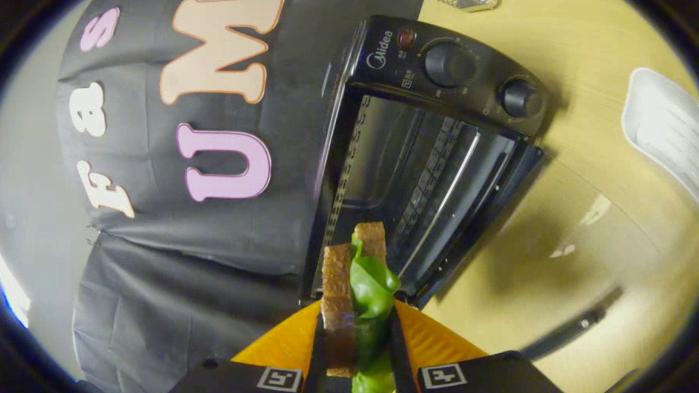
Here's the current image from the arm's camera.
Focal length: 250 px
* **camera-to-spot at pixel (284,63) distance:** 53.0 centimeters
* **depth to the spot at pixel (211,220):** 82.0 centimeters
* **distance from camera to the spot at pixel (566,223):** 16.1 centimeters
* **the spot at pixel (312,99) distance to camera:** 61.0 centimeters
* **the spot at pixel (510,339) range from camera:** 18.1 centimeters
